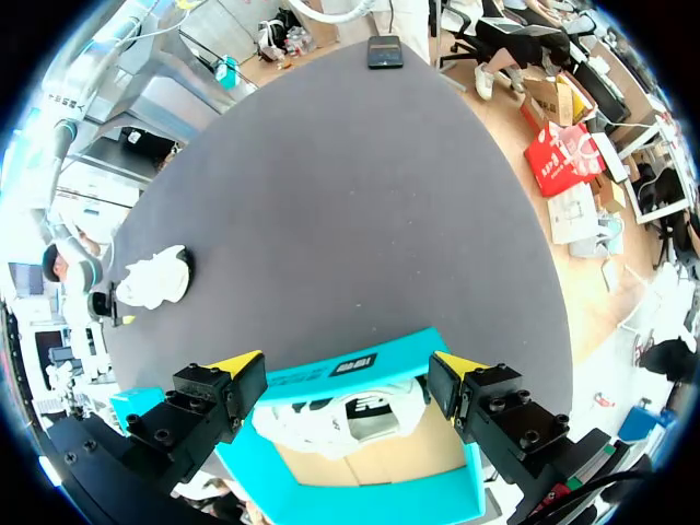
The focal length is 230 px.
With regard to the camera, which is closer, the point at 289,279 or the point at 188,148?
the point at 289,279

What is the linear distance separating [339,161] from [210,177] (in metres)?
0.31

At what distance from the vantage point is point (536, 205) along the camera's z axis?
2.909 feet

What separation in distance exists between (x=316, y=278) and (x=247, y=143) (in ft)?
1.11

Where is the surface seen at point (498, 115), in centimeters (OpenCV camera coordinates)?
(90.2, -91.7, 94.4)

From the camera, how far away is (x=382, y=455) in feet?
1.00

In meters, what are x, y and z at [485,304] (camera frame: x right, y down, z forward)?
(0.200, 0.054, 0.294)

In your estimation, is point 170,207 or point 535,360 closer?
point 535,360

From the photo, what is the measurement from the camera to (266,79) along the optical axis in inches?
54.18

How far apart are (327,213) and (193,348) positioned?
427mm

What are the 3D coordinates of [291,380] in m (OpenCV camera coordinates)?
(-0.077, 0.153, 0.282)

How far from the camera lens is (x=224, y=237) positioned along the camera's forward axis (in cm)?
41.0

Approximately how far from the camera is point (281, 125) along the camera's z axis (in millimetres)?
399

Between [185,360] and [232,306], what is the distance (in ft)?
0.78

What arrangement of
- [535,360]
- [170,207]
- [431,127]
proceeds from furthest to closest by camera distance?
[170,207], [431,127], [535,360]

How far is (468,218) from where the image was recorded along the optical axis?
307 mm

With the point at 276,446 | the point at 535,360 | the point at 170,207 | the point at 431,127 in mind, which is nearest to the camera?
the point at 535,360

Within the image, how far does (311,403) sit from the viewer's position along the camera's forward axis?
0.872ft

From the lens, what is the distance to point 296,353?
35.8cm

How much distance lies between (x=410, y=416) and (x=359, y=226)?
26.6 centimetres

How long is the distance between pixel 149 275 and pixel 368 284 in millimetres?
459

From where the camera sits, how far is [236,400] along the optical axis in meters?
0.07

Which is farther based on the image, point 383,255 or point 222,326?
point 222,326
